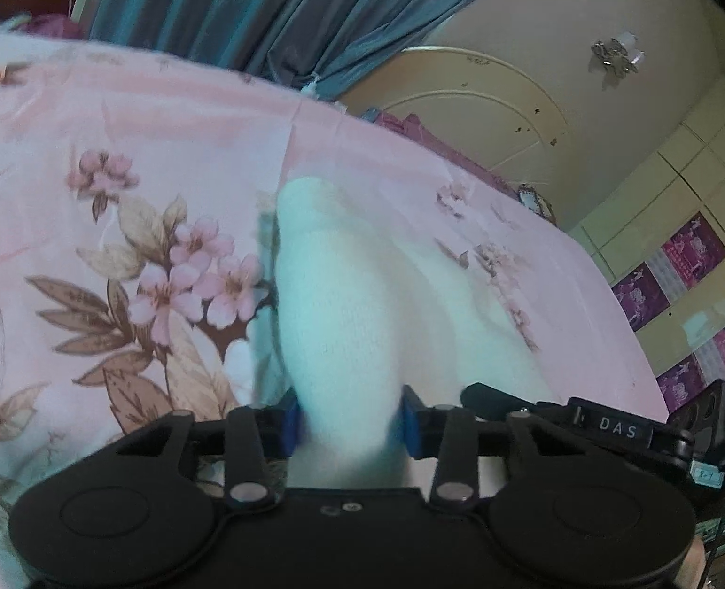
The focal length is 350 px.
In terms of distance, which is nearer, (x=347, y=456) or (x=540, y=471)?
(x=540, y=471)

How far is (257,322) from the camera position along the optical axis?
0.178m

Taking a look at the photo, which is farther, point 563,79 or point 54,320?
point 563,79

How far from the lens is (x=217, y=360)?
0.152m

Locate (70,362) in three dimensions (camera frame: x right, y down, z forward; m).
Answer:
(-0.123, 0.027, 0.107)

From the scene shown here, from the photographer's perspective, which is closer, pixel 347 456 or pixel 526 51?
pixel 347 456

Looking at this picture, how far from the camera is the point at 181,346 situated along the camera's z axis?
0.477 ft

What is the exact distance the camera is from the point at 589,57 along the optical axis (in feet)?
4.206

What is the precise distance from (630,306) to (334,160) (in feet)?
8.433

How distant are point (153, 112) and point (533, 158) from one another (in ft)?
6.857

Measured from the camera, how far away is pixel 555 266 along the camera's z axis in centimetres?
57.7

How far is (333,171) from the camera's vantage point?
31.8 centimetres

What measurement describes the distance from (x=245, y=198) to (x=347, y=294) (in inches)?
4.92

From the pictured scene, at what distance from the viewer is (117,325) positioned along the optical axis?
0.431 feet

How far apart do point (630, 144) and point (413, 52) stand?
1799mm

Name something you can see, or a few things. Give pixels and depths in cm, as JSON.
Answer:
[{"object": "white fluffy garment", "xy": [342, 310], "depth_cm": 15.0}]

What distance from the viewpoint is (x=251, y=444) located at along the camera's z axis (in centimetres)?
7.7

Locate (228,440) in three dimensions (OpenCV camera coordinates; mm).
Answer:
(-34, 37, 78)
